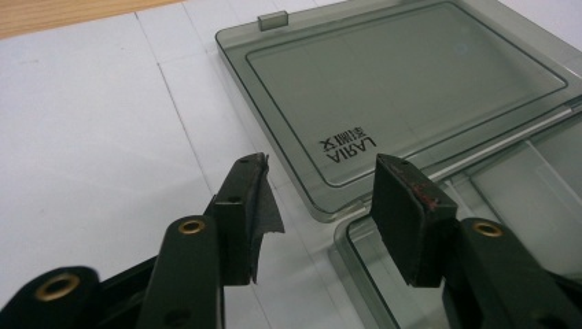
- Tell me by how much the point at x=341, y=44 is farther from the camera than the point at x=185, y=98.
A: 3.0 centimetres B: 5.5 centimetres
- A
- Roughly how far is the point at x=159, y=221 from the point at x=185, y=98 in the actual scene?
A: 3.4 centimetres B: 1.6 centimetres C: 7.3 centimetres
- C
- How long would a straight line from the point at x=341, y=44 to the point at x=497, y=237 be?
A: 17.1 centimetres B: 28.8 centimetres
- A
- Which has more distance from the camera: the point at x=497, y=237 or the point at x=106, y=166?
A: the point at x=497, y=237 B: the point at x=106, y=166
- B
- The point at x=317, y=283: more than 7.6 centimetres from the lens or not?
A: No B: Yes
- B
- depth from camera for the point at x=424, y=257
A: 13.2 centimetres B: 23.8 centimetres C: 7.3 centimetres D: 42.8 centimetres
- C
